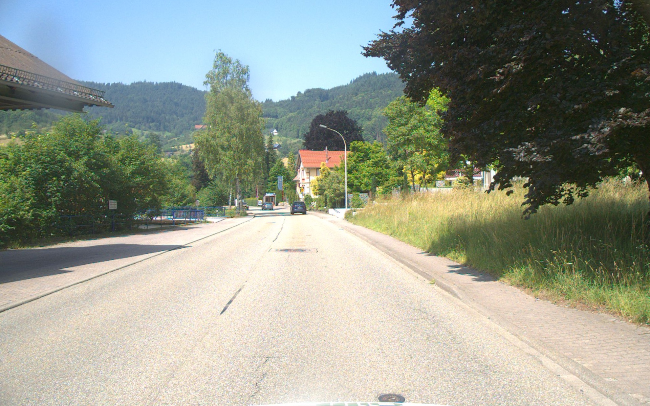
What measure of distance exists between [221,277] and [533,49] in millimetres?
7176

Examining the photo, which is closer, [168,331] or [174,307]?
[168,331]

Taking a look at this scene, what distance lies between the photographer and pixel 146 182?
33.1m

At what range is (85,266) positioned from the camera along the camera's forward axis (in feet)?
45.9

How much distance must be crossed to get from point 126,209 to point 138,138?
4.48 meters

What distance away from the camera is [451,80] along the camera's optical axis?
8.68 m

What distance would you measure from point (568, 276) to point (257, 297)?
4.72 m

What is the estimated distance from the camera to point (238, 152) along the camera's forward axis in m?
59.4

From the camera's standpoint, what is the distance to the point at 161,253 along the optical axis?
1747 centimetres

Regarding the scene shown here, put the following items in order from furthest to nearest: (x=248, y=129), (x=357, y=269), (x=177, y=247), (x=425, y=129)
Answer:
(x=248, y=129)
(x=425, y=129)
(x=177, y=247)
(x=357, y=269)

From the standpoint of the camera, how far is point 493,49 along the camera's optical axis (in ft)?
24.5

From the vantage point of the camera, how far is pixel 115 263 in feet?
48.1

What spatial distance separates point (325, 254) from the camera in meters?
15.7

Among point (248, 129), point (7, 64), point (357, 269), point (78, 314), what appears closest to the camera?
point (78, 314)

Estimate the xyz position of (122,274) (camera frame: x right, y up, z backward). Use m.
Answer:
(-4.72, -1.62, -12.42)

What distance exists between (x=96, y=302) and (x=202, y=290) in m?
1.70

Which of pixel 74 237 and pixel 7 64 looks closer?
pixel 7 64

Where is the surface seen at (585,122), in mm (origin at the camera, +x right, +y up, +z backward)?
(3351, 962, -7182)

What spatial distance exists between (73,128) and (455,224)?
2298 cm

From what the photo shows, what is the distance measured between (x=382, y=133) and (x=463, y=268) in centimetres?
3137

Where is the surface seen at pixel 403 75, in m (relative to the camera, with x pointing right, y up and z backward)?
(1.63, 2.64, -12.26)

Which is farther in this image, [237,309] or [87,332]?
[237,309]

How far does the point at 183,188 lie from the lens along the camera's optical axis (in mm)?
69567
